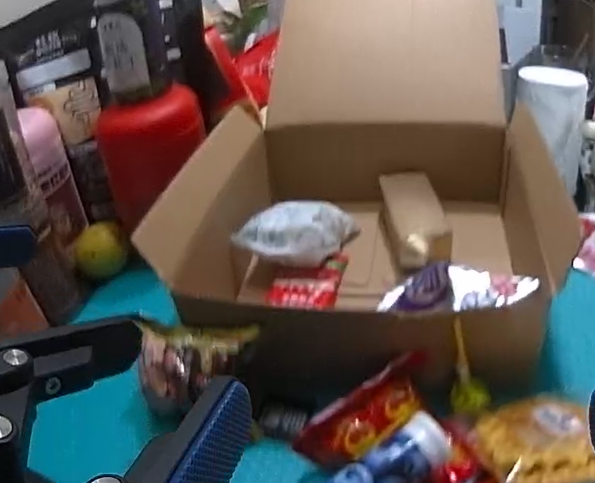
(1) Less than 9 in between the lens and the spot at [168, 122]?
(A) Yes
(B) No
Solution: B
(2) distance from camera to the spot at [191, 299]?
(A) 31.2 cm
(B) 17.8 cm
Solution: A
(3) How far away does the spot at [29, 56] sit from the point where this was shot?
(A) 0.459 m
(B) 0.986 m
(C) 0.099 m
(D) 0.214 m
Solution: A
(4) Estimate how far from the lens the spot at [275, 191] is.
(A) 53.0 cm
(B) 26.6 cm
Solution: A
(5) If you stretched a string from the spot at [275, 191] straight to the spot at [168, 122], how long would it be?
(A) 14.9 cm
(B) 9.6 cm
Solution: A
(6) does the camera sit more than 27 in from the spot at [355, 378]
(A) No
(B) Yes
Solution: A
